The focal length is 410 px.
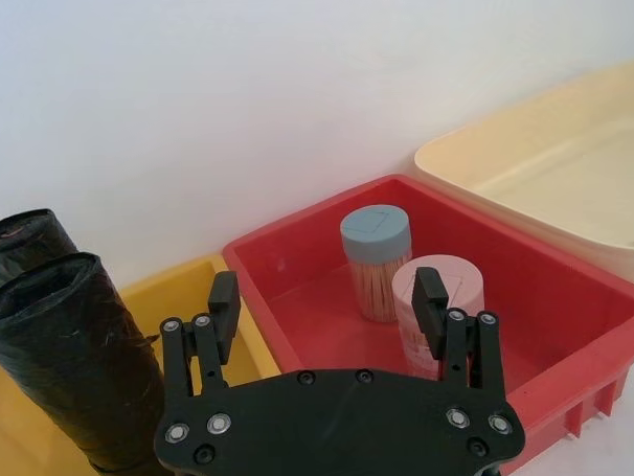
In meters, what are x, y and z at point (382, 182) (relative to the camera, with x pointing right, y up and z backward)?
(0.063, 0.053, -0.396)

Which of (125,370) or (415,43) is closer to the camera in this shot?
(125,370)

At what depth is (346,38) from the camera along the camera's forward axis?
35.3 centimetres

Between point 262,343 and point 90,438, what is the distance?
102 mm

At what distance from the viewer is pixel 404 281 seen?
24.1 centimetres

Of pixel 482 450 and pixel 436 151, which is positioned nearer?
pixel 482 450

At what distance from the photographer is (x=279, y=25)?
0.32 meters

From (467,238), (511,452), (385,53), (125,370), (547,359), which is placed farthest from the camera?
(385,53)

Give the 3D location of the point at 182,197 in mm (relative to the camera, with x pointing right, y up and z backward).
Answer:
(-106, 32, -325)

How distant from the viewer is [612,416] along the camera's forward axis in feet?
0.80

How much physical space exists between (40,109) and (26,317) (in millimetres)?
174

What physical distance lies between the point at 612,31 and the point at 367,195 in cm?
40.5

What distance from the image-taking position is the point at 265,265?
36.6cm

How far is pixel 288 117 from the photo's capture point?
0.35m

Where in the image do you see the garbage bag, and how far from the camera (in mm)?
(68, 375), 163 mm

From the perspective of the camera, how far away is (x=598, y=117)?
52.6cm

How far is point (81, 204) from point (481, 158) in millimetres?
394

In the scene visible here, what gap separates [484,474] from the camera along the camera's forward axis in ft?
0.34
